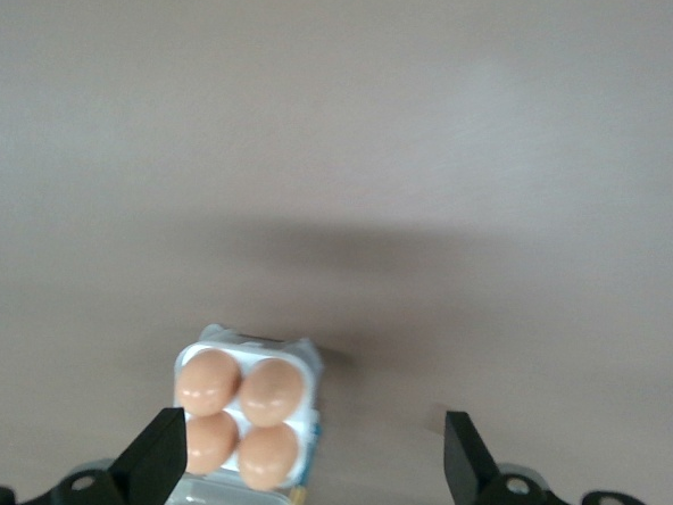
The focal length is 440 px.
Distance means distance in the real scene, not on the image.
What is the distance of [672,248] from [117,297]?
407 millimetres

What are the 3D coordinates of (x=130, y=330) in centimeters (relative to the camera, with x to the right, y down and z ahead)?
(-16.9, 6.4, 36.3)

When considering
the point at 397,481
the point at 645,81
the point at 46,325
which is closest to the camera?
the point at 645,81

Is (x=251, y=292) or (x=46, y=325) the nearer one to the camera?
(x=251, y=292)

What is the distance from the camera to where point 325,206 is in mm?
319

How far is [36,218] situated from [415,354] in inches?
12.81

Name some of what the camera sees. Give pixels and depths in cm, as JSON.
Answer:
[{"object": "box", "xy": [246, 413], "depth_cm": 29.6}]

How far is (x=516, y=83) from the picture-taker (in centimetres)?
28.4

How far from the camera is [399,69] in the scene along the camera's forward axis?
298 millimetres

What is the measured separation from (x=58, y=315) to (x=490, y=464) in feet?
1.24

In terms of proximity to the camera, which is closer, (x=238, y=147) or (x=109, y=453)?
(x=238, y=147)

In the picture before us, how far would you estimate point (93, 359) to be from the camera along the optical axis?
1.223 ft

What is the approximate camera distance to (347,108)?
0.31 meters

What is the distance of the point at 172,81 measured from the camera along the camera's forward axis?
33.1cm

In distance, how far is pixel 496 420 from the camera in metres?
0.31

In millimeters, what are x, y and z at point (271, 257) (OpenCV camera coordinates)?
(-49, 4, 331)

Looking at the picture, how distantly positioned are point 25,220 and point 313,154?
0.25 m

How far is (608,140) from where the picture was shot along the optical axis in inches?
10.92
